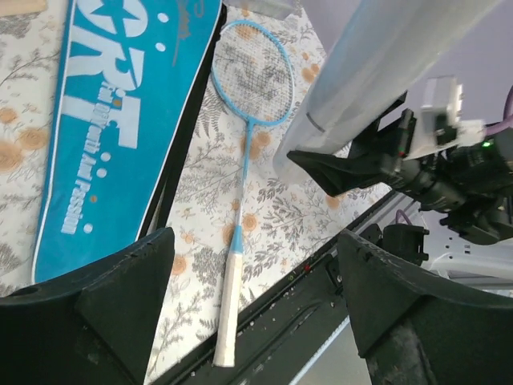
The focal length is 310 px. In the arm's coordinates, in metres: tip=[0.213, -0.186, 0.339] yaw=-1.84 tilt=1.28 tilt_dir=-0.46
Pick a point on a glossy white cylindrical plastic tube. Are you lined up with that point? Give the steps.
Glossy white cylindrical plastic tube: pixel (393, 39)
Where the gripper would land, going straight down: (121, 280)
Offset right in the picture ≈ 0.074 m
Offset up in the picture ≈ 0.128 m
Picture right, in the arm's axes = (cos(yaw), sin(yaw)) = (cos(-1.84), sin(-1.84)) = (-0.266, -0.964)
Picture up, in the arm's axes = (-sin(yaw), cos(yaw)) = (0.964, -0.266)
Move = offset right × picture right + offset up × picture up = 0.074 × (-0.266, -0.964) + 0.128 × (0.964, -0.266) = (0.104, -0.105) m
New position = tip + move = (0.213, -0.186) + (0.104, -0.105) = (0.317, -0.291) m
Distance to move = √(0.104² + (-0.105)²) = 0.148 m
Lined up (within 0.02 m)? 0.148 ≥ 0.02, so no
